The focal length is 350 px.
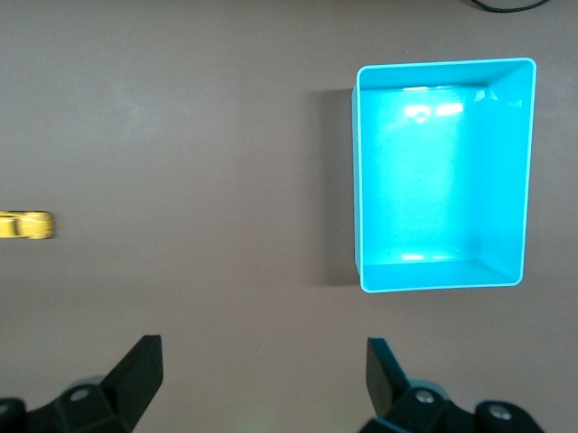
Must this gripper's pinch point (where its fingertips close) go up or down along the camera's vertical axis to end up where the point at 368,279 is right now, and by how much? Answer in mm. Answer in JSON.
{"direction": "down", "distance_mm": 39}

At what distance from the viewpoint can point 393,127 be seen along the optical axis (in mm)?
579

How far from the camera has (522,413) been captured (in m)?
0.095

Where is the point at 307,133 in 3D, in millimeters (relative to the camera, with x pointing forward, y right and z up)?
(581, 27, 140)

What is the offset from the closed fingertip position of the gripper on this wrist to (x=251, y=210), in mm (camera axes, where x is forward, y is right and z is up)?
(440, -58, 72)

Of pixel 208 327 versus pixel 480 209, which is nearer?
pixel 480 209

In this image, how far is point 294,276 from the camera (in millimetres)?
623

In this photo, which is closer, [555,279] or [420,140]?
[420,140]

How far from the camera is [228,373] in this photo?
656mm

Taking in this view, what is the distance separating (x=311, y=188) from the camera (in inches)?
23.49

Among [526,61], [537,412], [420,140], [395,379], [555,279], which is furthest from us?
[537,412]

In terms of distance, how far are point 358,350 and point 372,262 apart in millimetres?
170

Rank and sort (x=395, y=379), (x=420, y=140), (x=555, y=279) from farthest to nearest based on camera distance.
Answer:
(x=555, y=279) > (x=420, y=140) > (x=395, y=379)

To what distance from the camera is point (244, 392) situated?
66.3 cm

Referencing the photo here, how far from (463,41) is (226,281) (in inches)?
22.24

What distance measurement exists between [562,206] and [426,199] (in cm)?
23.7

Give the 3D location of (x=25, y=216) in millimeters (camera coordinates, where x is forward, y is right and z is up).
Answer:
(594, -456, 3)

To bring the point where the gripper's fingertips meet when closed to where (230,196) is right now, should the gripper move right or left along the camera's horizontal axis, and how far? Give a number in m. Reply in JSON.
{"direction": "left", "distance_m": 0.093}

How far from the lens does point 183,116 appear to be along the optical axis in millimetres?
578

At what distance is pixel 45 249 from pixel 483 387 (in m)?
0.848

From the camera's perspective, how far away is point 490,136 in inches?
22.30

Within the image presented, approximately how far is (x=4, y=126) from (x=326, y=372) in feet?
2.321

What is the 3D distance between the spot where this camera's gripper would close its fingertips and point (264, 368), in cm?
54.0

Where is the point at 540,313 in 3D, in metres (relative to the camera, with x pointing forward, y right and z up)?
(0.634, 0.457, -0.175)

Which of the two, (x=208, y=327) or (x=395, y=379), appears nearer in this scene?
(x=395, y=379)

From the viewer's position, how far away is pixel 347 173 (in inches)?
23.32

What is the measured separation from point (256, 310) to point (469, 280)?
0.357 metres
